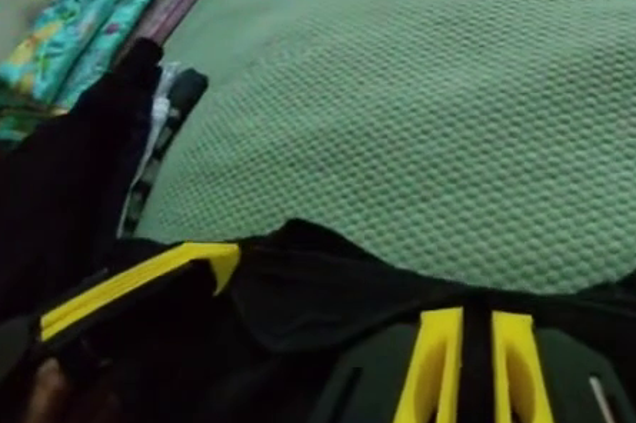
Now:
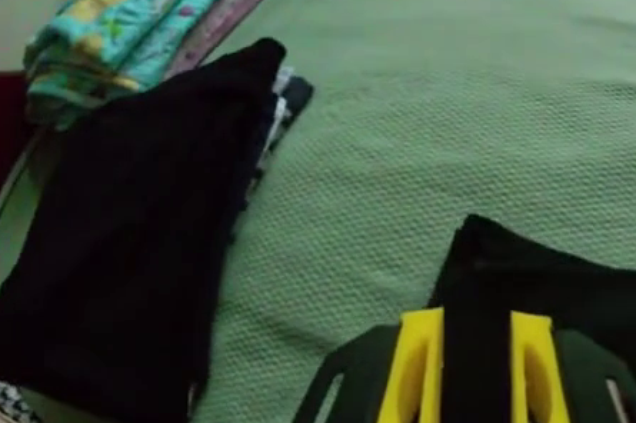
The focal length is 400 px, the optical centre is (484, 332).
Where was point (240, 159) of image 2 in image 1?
[110, 178]
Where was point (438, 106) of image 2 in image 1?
[321, 62]
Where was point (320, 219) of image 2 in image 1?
[189, 228]
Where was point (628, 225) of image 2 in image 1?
[562, 171]
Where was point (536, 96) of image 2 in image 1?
[441, 20]
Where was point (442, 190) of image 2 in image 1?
[307, 167]
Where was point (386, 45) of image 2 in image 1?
[289, 10]
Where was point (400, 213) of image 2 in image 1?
[261, 206]
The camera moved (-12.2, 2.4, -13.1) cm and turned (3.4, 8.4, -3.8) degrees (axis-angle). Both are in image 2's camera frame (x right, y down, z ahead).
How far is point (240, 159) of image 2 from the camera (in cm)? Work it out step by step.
Match in image 1: (110, 178)
Lens distortion: too large to triangulate
Estimated depth ≈ 34.6 cm
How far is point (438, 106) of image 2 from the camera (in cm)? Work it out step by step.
Match in image 1: (321, 62)
Lens distortion: too large to triangulate
Estimated depth ≈ 42.2 cm
